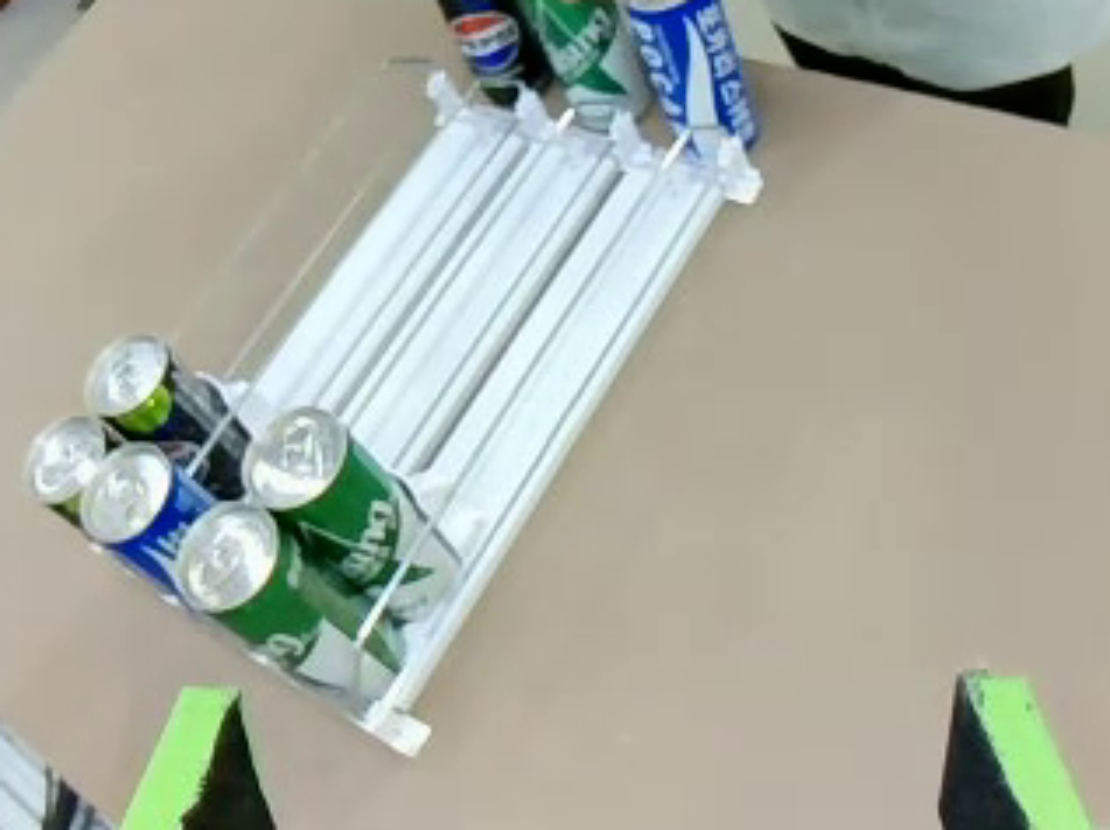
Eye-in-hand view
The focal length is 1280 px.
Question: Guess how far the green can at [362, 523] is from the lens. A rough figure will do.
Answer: From the lens, the green can at [362, 523] is about 559 mm away.

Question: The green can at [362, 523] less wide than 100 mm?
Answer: yes

